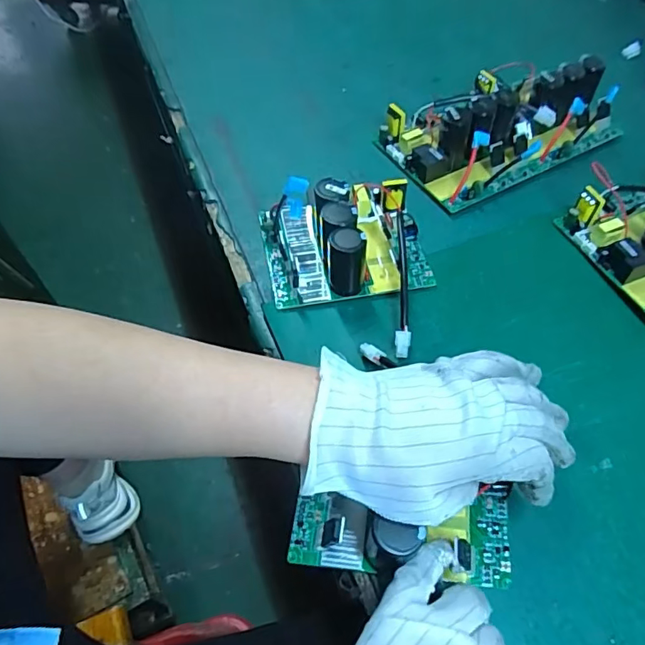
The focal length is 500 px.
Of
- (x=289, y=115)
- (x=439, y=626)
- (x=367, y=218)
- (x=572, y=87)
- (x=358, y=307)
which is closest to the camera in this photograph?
(x=439, y=626)

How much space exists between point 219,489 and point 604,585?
2.882 ft

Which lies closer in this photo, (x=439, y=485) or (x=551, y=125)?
(x=439, y=485)

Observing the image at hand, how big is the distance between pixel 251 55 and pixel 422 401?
61.9 centimetres

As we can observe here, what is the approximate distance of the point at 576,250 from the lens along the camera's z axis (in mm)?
447

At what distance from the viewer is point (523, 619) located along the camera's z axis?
0.277 meters

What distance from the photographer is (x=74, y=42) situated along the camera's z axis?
2.246 meters

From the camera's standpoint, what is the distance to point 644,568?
0.291 meters

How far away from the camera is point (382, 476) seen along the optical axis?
0.241 m

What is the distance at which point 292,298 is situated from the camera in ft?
1.396

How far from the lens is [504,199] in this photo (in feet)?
1.645

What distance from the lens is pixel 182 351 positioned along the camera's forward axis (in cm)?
27.1

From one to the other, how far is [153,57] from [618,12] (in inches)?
25.82

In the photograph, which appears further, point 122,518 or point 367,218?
point 122,518

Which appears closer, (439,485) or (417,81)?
(439,485)

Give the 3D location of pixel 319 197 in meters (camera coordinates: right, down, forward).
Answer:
(-0.001, -0.101, 0.425)

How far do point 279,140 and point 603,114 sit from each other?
356 mm

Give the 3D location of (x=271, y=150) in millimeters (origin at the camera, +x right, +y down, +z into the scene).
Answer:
(-53, -182, 562)

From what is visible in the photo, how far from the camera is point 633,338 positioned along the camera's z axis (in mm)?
394

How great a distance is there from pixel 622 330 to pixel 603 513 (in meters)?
0.161

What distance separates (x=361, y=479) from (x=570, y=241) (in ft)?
1.080

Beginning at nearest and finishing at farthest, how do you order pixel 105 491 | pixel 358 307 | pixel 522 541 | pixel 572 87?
pixel 522 541 < pixel 358 307 < pixel 572 87 < pixel 105 491

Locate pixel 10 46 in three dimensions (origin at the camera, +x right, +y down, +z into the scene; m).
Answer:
(-1.293, -1.140, 2.316)
